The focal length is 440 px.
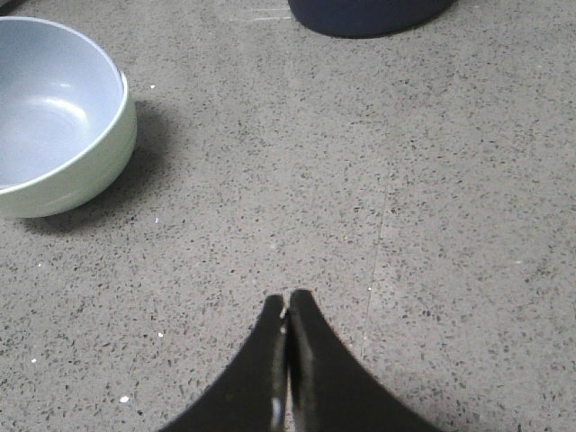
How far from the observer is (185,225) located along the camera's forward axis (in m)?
0.289

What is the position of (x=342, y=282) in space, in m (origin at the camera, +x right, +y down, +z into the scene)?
(0.032, 0.042, 0.244)

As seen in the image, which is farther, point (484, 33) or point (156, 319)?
point (484, 33)

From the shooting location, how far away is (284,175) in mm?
301

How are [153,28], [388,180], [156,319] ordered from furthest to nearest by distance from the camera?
[153,28] > [388,180] > [156,319]

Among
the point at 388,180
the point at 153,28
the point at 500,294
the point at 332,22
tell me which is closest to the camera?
the point at 500,294

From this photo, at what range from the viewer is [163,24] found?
0.460 meters

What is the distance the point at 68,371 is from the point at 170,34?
330 millimetres

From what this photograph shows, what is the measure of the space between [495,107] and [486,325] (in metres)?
0.160

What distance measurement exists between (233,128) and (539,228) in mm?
215

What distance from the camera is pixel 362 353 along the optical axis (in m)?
0.219

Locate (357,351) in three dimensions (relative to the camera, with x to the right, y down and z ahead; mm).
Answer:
(36, 72, 220)

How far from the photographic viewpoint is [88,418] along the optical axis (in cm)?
22.4

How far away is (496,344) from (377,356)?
0.182 feet

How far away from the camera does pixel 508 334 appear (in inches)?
8.36

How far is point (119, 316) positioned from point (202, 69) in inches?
9.17

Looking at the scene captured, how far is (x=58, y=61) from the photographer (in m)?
0.331

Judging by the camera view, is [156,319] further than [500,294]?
Yes

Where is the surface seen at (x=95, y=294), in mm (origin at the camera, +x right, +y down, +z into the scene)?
(-114, 54, 268)

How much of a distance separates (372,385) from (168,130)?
1.025ft

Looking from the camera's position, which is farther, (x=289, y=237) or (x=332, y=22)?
(x=332, y=22)

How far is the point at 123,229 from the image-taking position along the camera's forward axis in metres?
0.296

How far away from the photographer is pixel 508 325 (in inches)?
8.46
